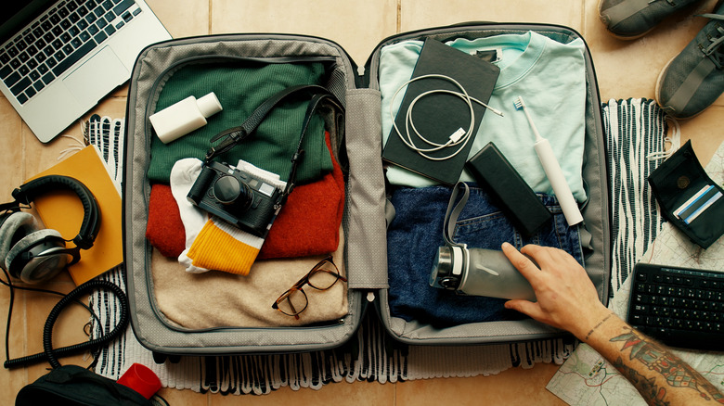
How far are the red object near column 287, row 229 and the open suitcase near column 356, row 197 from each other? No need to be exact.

12 cm

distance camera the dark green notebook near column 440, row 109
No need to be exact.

84 cm

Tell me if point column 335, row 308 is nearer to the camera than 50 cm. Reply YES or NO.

NO

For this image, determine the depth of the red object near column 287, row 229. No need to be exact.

79 cm

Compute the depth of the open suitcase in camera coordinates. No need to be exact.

81 cm

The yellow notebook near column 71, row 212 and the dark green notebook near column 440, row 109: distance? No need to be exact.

68 cm

